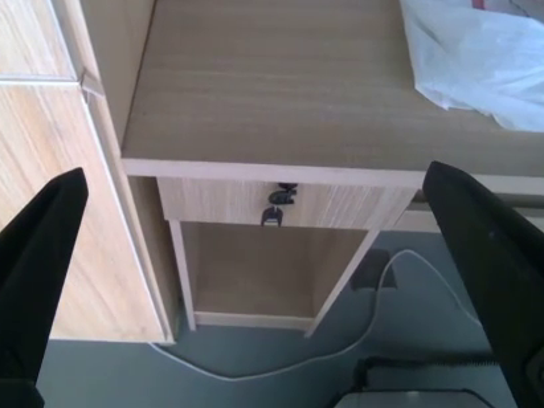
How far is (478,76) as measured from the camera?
44.6 cm

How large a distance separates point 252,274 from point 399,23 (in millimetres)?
592

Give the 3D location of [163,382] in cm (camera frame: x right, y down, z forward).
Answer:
(-23.7, 38.5, 93.6)

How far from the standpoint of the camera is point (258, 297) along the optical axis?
951 millimetres

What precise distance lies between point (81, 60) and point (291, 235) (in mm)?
781

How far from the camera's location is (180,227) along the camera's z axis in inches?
22.94

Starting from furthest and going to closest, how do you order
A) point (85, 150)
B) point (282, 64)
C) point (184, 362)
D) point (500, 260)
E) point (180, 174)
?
point (184, 362) > point (282, 64) > point (180, 174) > point (85, 150) > point (500, 260)

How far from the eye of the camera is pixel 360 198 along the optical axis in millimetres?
501

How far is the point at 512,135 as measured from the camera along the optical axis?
0.481 m

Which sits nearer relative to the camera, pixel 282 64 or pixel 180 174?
pixel 180 174

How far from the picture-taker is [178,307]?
0.909 m

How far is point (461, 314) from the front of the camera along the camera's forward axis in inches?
43.79

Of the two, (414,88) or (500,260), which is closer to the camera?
(500,260)

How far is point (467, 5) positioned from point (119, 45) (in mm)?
423

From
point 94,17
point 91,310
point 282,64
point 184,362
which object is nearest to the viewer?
point 94,17

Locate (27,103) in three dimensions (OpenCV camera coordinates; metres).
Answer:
(-0.194, -0.079, 0.327)

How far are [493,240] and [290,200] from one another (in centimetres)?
36.7

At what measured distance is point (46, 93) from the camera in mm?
319

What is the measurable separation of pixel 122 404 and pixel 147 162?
2.295ft

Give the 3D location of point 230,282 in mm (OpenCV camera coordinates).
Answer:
(-94, 172, 959)

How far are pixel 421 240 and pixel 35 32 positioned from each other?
3.618ft

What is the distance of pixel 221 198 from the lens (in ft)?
1.597

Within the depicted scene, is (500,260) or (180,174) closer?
(500,260)
